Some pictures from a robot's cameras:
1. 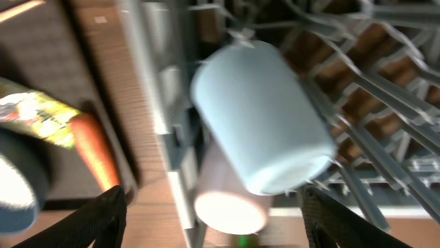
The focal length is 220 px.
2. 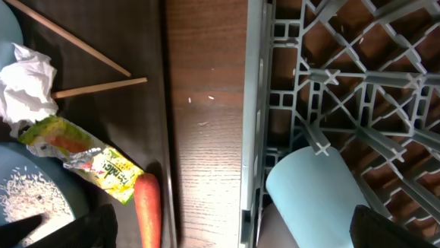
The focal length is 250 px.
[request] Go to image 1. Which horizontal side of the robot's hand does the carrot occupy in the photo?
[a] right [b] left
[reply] b
